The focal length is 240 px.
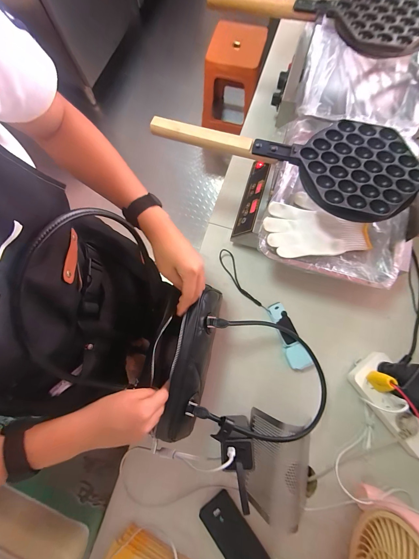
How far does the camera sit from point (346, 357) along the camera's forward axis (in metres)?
0.54

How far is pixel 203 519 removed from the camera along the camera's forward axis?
1.541ft

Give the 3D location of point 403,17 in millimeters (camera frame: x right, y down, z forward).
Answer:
(371, -500, 467)

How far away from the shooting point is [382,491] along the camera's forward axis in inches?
17.87

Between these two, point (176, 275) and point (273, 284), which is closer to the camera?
point (176, 275)

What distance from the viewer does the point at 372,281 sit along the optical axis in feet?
1.49

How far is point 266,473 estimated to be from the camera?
0.51 metres

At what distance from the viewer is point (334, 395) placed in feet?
1.73

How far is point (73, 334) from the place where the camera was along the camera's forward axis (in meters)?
0.35

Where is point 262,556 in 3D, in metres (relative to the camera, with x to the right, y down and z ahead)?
(0.098, 0.510, 0.450)

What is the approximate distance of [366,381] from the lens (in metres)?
0.49

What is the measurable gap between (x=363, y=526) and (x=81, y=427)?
0.51 meters

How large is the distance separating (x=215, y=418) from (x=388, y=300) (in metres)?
0.46

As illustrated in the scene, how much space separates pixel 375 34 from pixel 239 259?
0.50 metres

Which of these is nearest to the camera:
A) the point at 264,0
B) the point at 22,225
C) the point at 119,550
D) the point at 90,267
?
the point at 22,225

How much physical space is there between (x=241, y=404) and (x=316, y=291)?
0.31 meters

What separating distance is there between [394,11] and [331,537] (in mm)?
1016

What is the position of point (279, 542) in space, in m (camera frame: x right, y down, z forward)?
(0.130, 0.491, 0.456)

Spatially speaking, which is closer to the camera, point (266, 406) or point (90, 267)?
point (90, 267)

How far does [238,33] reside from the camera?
1.21m

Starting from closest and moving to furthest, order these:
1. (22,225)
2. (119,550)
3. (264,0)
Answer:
(22,225)
(119,550)
(264,0)

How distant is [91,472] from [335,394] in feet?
2.00

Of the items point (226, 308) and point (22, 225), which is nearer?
point (22, 225)
